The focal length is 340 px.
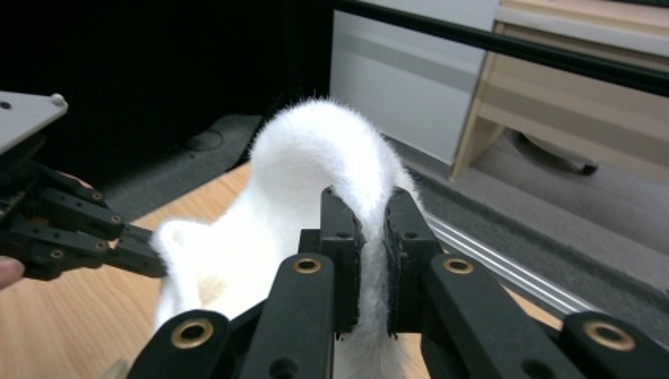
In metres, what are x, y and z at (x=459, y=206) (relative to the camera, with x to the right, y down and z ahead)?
(0.516, 0.069, 1.402)

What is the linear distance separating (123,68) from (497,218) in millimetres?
1547

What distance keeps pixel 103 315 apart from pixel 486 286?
47.6cm

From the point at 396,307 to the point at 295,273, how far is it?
0.03 metres

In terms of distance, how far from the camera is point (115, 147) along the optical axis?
142.9 cm

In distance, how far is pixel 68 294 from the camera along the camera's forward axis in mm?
425

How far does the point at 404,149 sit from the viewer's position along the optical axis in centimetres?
161.4

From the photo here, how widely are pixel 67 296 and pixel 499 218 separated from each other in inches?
53.14

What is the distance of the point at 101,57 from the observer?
121.1cm

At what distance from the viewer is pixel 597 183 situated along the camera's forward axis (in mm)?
1502

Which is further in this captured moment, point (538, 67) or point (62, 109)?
point (538, 67)

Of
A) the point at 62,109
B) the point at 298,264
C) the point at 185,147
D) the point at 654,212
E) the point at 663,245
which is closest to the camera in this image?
the point at 298,264

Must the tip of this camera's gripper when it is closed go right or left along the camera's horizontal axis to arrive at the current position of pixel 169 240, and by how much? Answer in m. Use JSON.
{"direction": "left", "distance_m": 0.120}

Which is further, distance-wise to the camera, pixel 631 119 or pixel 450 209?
pixel 450 209

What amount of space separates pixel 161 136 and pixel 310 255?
1.70 m

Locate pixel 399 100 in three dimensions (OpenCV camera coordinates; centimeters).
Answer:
(28.8, -38.8, 149.6)

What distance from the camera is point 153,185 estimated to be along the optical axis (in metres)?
1.54

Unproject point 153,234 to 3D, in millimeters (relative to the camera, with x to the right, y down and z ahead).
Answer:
(-125, 32, 238)

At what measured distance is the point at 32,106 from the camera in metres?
0.18

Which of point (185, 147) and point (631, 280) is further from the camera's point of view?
point (185, 147)

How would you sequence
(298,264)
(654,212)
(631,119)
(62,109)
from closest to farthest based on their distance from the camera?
(298,264) < (62,109) < (631,119) < (654,212)

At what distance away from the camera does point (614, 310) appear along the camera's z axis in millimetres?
1056

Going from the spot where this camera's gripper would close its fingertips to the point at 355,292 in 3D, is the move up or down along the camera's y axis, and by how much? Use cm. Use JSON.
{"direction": "down", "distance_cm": 1.9}

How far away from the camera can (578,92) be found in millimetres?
1064

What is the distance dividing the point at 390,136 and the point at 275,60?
62.4cm

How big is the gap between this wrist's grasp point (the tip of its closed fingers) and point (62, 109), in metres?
0.19

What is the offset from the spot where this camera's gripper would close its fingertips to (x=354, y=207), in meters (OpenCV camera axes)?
(-0.003, -0.001, -0.014)
